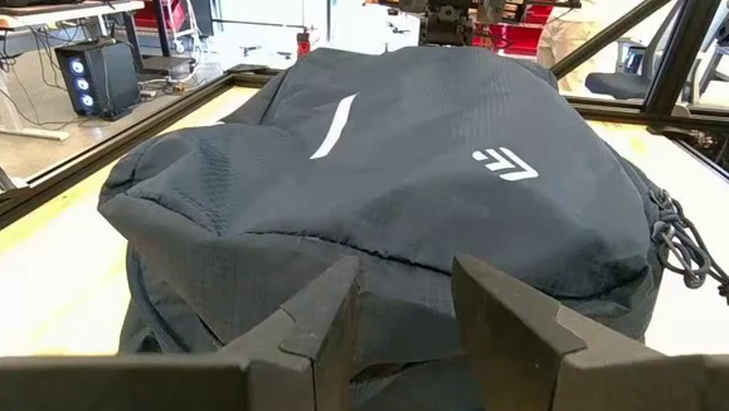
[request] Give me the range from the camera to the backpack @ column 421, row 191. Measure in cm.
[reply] About 15.7 centimetres.
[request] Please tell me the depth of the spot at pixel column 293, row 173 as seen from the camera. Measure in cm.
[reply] 18.1 centimetres or so.
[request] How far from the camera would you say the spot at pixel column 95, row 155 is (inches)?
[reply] It's about 19.9 inches away.
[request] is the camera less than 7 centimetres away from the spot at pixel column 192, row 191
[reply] no
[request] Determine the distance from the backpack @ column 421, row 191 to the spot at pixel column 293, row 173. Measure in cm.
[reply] Estimated: 5.8 centimetres.
